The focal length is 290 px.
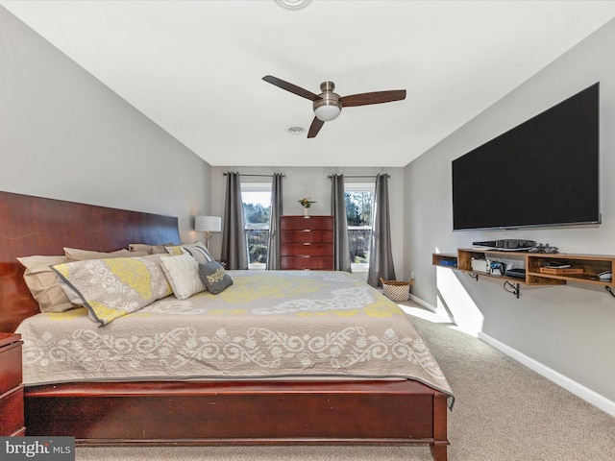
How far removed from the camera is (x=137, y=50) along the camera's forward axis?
202 centimetres

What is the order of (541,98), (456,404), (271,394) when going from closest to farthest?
(271,394) < (456,404) < (541,98)

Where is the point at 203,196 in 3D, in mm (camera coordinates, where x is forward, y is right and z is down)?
(4887, -1755, -574)

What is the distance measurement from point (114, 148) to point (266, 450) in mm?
2661

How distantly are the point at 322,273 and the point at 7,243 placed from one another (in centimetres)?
259

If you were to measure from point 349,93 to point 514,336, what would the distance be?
2.70 m

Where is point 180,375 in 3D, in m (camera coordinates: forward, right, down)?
(1.55, -0.68, 0.77)

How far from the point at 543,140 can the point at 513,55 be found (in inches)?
26.0

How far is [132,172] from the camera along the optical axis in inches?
112

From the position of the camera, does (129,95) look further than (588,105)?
Yes

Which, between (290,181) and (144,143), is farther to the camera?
(290,181)

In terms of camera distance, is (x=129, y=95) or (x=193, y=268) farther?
(x=129, y=95)

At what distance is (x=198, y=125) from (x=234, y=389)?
9.54ft

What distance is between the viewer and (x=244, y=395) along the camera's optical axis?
1.52 m

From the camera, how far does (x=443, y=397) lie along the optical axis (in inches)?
58.4

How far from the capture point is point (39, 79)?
6.23ft

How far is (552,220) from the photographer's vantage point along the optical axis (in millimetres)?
2061

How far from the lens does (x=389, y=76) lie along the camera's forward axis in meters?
2.36

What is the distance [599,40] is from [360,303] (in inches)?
91.3

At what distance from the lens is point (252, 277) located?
3023 mm

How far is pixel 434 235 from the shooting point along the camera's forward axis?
4.22m

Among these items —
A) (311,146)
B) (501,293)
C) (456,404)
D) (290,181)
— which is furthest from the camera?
(290,181)

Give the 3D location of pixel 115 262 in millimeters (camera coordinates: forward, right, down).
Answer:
(1782, -1177, 198)
